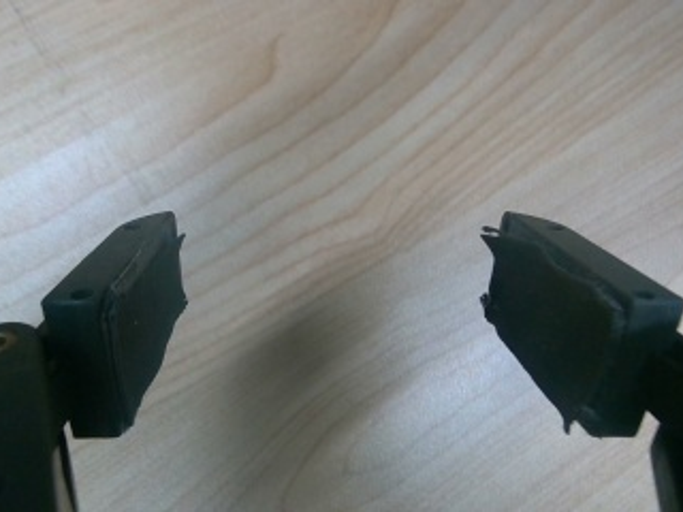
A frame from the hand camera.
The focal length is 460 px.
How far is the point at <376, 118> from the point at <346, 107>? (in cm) I get 1.1 cm.
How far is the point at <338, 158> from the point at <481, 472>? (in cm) I get 10.5 cm.
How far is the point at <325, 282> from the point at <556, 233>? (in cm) I get 6.9 cm.
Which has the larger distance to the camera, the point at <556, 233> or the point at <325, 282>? It's the point at <325, 282>.
